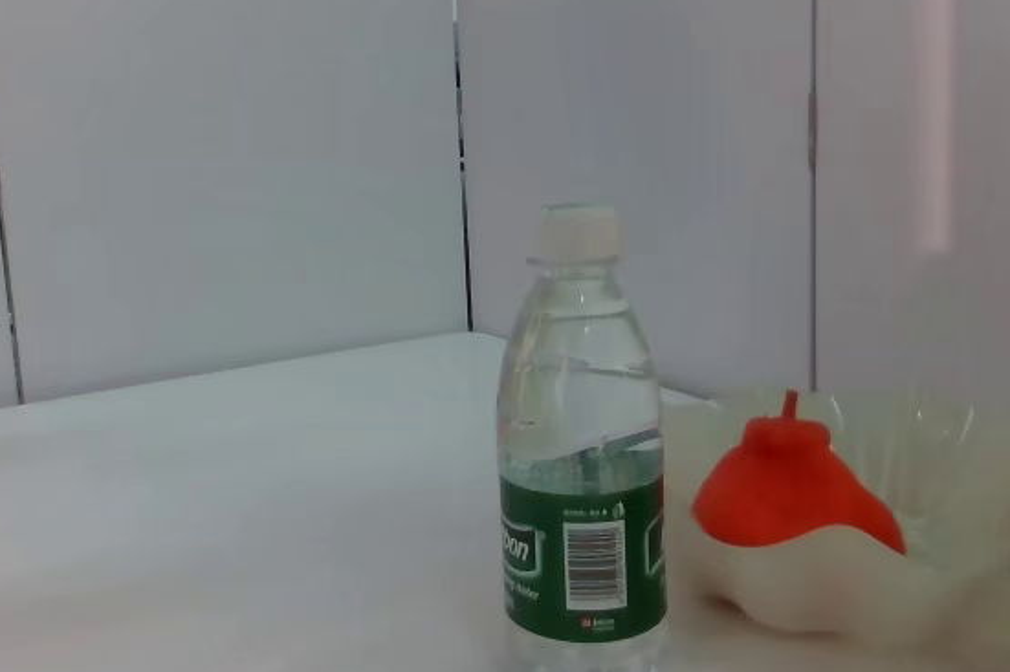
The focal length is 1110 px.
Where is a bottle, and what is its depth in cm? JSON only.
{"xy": [580, 473], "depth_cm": 38.0}
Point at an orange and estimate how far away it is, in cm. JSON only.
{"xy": [790, 484], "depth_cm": 45.8}
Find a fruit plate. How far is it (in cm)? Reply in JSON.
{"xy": [935, 586], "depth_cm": 37.9}
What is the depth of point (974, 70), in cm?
58.6
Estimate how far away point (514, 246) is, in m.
0.971
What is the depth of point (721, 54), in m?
0.736
